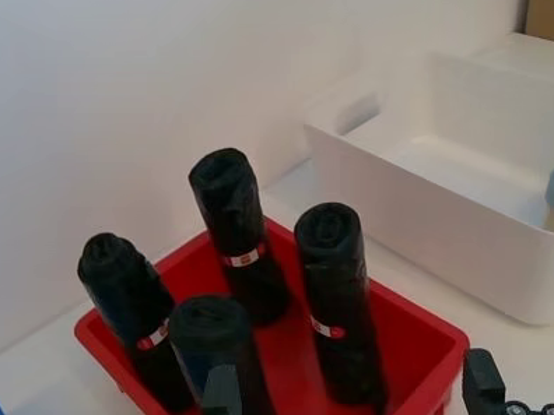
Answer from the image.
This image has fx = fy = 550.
How far is point (181, 348) from me, looking through this camera? Answer in meters. Answer in a sentence.

The distance between the lens and point (181, 348) is 0.279 metres.

Of point (371, 232) and point (494, 232), which has the smaller depth? Answer in a sentence.

From the camera's viewpoint, the closer of point (371, 232) and point (494, 232) is point (494, 232).

What's the camera's distance to point (73, 122)? Answer in meters. Answer in a sentence.

The z-distance from the camera to point (73, 122) is 0.461 metres.

What's the extra depth of point (80, 295) beyond point (486, 330)? Answer in meters. Answer in a sentence.

Point (80, 295) is more remote from the camera than point (486, 330) by 0.101 metres.

Tell me the distance between the camera and point (481, 95). Answer in meters. Answer in a sentence.

From the lens, point (481, 95) is about 0.568 metres away.

